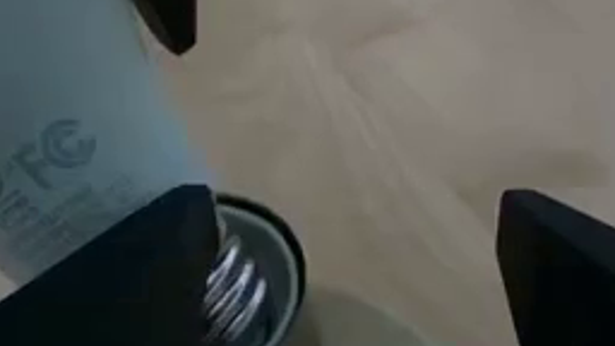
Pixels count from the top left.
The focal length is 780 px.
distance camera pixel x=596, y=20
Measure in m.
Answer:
0.293 m
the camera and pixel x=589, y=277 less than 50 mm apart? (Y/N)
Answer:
N
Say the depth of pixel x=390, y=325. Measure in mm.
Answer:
211 mm
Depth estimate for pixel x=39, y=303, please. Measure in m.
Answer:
0.073 m
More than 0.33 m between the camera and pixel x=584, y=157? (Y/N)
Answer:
N
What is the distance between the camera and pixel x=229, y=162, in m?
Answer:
0.267 m
